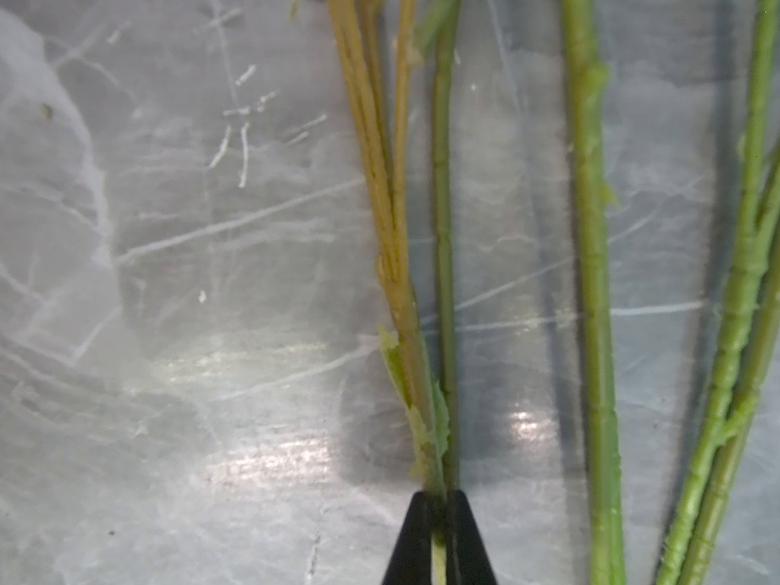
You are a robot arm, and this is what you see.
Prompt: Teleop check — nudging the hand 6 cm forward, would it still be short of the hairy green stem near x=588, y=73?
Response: nope

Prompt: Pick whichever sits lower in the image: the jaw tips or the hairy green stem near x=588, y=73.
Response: the jaw tips

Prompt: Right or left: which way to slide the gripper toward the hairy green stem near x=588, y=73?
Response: right

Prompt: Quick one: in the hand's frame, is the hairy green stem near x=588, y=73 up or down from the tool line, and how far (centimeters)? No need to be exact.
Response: 9 cm up

